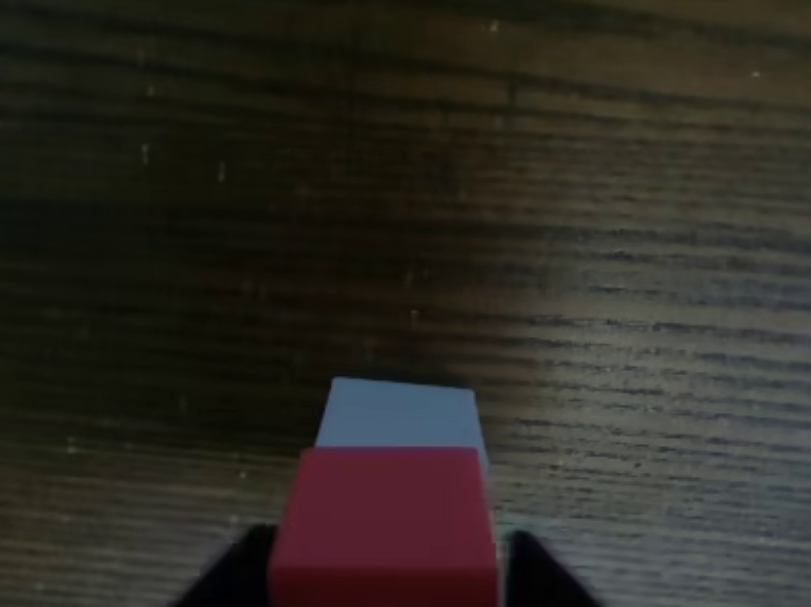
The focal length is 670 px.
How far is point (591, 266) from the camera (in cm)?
11.5
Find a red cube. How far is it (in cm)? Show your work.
Pixel: (385, 554)
Endpoints: (270, 568), (495, 568)
Apparent size = 495 − 270 = 225 px
True size ≈ 2.4 cm
Distance from the camera = focal length × true size ÷ apparent size = 670 × 2.4 ÷ 225 = 7.1 cm
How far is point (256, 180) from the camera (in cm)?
11.2
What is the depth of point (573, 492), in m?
0.128
